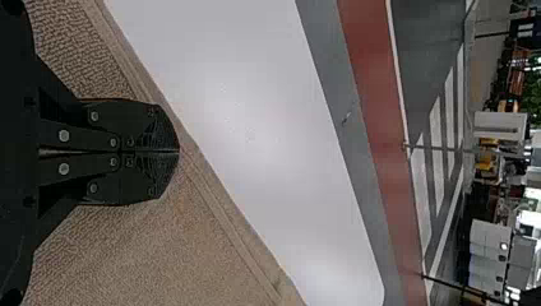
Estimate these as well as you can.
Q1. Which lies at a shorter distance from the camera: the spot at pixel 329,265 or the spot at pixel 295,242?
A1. The spot at pixel 295,242.

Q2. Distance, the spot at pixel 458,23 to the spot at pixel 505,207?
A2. 5.32 m.

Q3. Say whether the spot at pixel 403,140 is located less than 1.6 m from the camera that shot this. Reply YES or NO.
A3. NO.

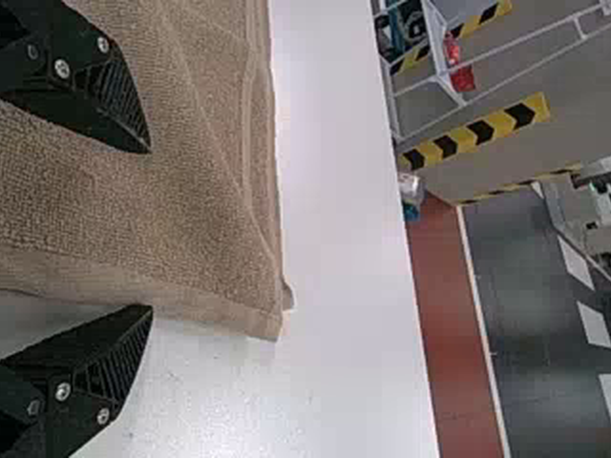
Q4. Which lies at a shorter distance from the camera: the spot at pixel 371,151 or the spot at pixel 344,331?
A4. The spot at pixel 344,331.

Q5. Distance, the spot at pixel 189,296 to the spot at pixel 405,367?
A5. 0.23 m.

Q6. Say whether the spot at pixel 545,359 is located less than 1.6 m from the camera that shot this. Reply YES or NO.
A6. NO.

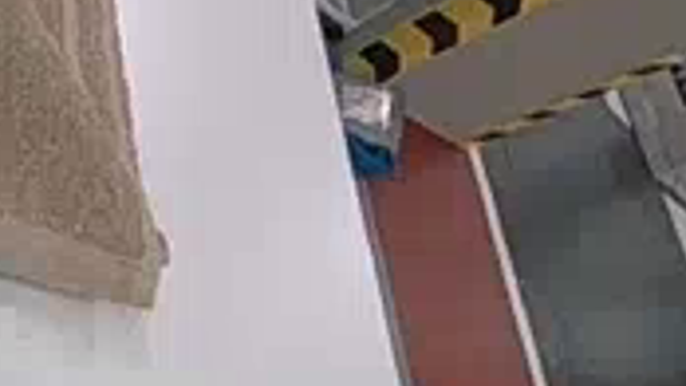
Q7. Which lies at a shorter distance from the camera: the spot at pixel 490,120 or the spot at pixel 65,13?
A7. The spot at pixel 65,13.

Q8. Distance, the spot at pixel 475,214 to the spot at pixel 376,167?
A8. 0.79 m.

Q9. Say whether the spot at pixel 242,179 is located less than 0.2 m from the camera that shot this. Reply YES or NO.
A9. NO.

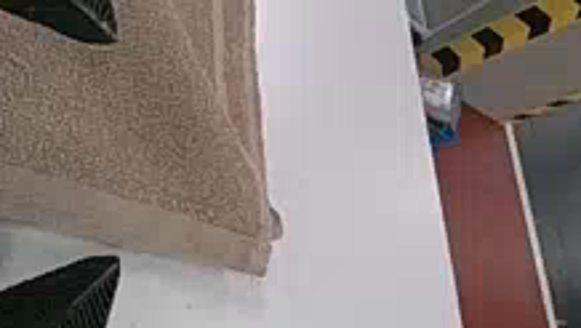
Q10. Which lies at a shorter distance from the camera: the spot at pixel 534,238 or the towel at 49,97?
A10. The towel at 49,97.

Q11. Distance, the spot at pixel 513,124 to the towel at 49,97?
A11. 3.16 m.

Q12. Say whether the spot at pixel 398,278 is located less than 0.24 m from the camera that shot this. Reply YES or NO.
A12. NO.

